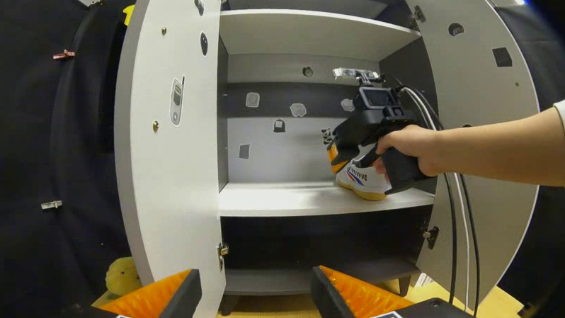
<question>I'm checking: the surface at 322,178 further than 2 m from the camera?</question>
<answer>nope</answer>
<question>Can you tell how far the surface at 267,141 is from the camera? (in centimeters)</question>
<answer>65.4 cm</answer>
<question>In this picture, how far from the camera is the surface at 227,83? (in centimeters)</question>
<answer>61.2 cm</answer>
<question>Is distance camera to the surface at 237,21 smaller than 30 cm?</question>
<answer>nope</answer>
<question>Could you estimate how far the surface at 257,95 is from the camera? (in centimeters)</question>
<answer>63.3 cm</answer>
